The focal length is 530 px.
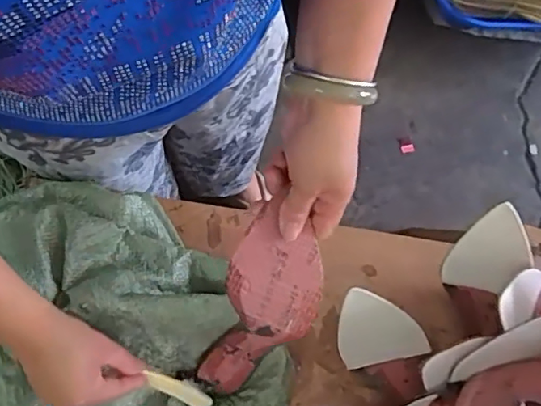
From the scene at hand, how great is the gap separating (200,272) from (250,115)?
1.016 feet

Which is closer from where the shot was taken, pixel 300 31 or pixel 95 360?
pixel 300 31

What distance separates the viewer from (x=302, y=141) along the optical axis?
426mm

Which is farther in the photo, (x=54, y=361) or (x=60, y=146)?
(x=60, y=146)

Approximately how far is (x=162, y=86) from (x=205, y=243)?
308 millimetres

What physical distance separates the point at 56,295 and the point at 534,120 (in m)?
1.392

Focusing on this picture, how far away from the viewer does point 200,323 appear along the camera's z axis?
508 mm

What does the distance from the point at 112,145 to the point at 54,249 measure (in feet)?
0.395

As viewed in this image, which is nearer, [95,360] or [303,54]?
[303,54]

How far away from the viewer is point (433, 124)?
5.015ft

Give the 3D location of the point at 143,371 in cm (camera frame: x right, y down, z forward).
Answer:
(-12.6, 16.4, 51.3)

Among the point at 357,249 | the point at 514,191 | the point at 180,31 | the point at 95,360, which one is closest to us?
the point at 180,31

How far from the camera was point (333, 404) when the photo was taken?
598 millimetres

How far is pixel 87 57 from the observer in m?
0.259

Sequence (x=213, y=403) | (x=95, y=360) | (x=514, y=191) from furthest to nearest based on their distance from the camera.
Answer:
(x=514, y=191) > (x=213, y=403) > (x=95, y=360)

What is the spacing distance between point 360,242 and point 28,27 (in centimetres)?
48.5

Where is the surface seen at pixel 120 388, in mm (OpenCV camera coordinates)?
(-138, 169, 475)

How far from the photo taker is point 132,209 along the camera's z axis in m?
0.542

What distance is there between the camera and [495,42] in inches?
62.07

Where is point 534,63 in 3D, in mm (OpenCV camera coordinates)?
(672, -376, 1557)

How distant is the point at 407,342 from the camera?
0.588m

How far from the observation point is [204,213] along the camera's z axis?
61.9 centimetres

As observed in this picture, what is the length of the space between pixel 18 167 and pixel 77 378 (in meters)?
0.281
